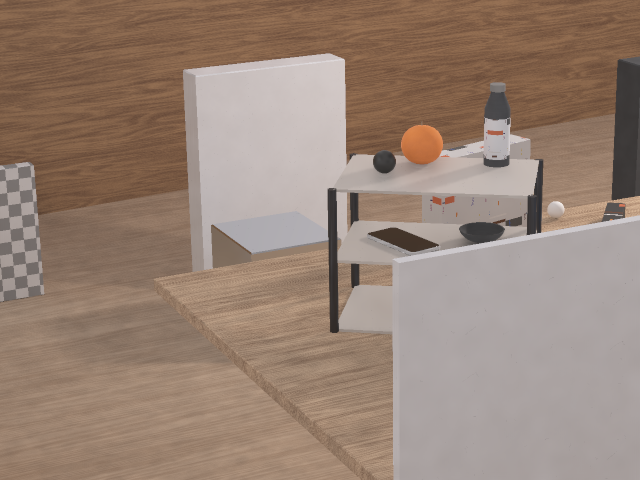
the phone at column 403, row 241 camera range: 9.6 ft
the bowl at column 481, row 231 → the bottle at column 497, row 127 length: 0.7 ft
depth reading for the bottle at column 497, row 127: 9.6 ft
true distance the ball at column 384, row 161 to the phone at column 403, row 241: 0.5 ft
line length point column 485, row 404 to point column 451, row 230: 2.6 ft
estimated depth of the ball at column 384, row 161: 9.5 ft
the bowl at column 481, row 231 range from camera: 9.8 ft
